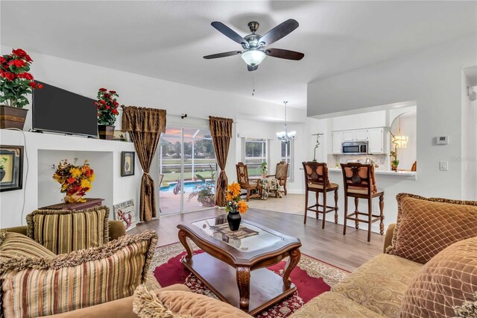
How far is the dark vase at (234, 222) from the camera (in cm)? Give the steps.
Opposite edges: (233, 211), (233, 231)
Real size ≈ 21.4 cm
Apparent size = 231 - 211 = 20 px
Focal length ≈ 230 px
Depth = focal length * real size / apparent size = 230 * 21.4 / 20 = 246.1 cm
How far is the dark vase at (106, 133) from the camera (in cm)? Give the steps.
Opposite edges: (98, 131), (114, 131)
Real size ≈ 26.5 cm
Apparent size = 114 - 98 = 16 px
Depth = focal length * real size / apparent size = 230 * 26.5 / 16 = 380.9 cm
